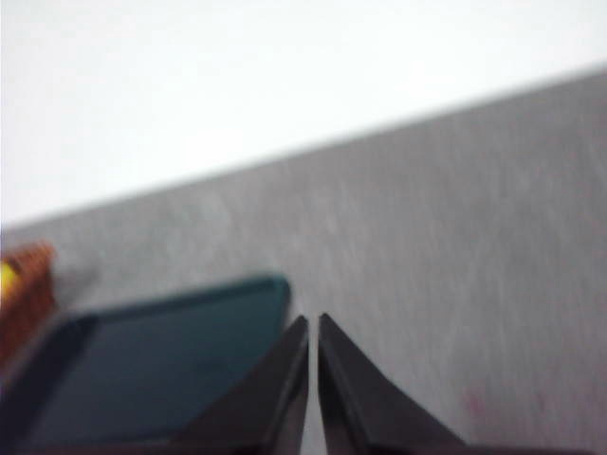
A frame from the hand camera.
The camera's distance to the spot at pixel <9, 291> comes out to 0.44 meters.
The actual distance between the spot at pixel <268, 370> and the spot at pixel <306, 260> is close to 0.36 meters.
Measured from the camera, the spot at pixel <111, 225> is 0.71 meters away.
By my estimate, the spot at pixel <170, 227> is 0.64 meters from the camera.
From the viewpoint of this photo, the spot at pixel <12, 337> is 0.45 meters away.
The straight-line distance between the spot at pixel <111, 20> and the spot at pixel <12, 337> is 0.47 meters.
